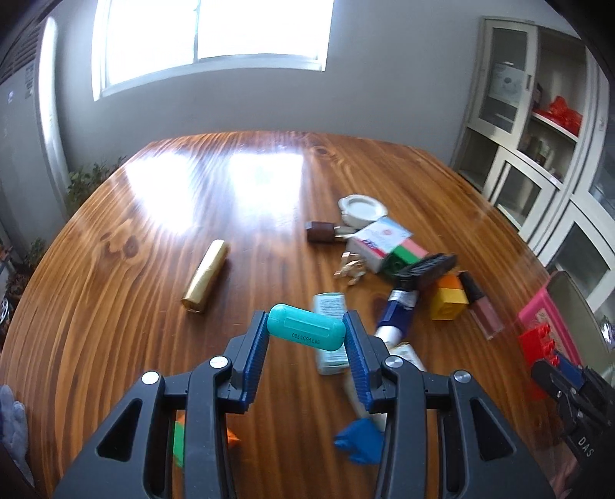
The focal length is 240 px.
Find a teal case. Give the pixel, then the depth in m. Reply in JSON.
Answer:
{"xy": [306, 331], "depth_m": 0.104}

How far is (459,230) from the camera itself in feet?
1.16

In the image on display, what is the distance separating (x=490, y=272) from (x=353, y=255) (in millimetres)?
242

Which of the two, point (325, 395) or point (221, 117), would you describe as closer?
point (325, 395)

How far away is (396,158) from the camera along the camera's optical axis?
0.59m

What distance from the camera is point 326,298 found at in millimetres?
200

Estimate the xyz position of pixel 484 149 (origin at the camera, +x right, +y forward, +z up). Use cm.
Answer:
(125.1, 114.2, 74.2)

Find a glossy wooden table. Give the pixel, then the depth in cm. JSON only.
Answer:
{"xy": [115, 307], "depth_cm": 19.1}

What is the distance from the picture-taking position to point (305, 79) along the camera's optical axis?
95.2 centimetres

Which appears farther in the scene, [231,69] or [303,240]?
[231,69]

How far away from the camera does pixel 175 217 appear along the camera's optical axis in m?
0.31

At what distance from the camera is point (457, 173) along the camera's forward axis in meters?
1.35

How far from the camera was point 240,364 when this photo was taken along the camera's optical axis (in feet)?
0.25

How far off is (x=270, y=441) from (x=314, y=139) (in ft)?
2.26

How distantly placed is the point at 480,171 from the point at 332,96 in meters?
1.21

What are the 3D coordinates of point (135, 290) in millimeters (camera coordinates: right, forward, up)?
(-185, 211, -37)

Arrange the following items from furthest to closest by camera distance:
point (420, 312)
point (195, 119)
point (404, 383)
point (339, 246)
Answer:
point (195, 119) > point (339, 246) > point (420, 312) > point (404, 383)

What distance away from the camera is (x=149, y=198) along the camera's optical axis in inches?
13.55

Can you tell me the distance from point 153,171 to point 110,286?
32.9 centimetres
